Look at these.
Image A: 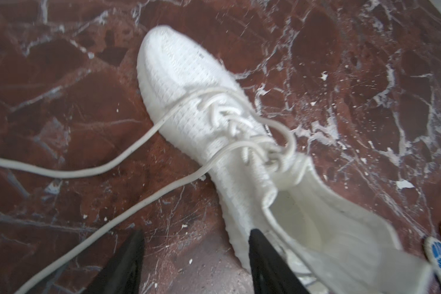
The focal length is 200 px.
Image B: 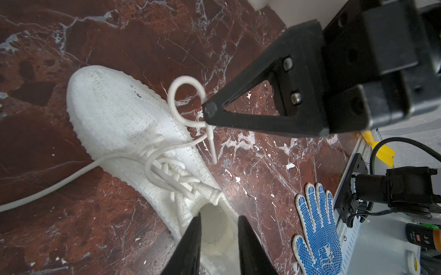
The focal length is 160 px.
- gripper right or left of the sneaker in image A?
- Left.
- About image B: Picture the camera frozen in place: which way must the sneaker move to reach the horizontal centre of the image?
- Right.
